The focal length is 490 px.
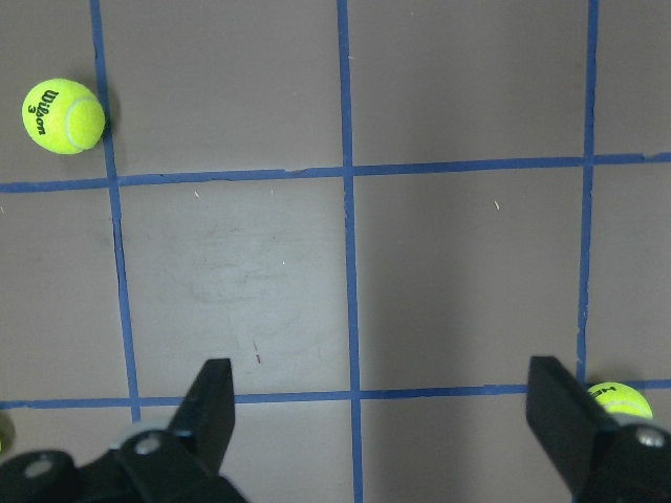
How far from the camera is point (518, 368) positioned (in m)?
0.512

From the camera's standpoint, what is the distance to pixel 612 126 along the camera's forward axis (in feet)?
1.563

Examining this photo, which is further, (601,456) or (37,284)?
(37,284)

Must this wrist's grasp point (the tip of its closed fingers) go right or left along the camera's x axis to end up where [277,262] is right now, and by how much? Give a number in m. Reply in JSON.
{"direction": "left", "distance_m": 0.079}

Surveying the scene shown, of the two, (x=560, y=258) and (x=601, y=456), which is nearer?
(x=601, y=456)

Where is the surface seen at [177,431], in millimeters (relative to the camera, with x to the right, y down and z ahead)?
(-37, 40, 108)

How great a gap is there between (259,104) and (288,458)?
37.1cm

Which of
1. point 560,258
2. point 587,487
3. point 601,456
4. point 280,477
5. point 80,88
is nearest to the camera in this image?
point 587,487

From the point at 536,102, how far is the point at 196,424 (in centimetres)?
46.2

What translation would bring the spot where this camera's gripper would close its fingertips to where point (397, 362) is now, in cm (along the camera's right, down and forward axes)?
(4.5, 7.9, 35.3)

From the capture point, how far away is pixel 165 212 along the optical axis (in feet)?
1.616

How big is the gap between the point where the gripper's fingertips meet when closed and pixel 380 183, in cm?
34.4

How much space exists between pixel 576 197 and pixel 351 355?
10.88 inches

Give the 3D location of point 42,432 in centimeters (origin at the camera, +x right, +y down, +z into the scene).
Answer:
(-32.6, 19.8, 52.8)

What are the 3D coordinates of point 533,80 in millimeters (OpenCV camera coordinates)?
(182, -163, 471)

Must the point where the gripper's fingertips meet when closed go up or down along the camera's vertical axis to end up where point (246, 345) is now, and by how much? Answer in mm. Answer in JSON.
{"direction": "down", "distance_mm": 61}

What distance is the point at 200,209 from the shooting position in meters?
0.492

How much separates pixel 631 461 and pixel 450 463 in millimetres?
482

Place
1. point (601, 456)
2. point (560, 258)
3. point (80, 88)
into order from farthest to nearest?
point (560, 258), point (80, 88), point (601, 456)

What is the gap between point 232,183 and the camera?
1.600 ft

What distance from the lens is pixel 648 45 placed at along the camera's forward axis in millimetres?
465

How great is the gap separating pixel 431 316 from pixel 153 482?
438 mm

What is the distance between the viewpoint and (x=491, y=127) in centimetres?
47.7

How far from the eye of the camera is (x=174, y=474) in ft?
0.289

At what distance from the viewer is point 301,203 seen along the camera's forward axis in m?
0.490

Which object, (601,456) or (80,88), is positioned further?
(80,88)

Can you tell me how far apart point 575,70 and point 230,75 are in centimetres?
33.1
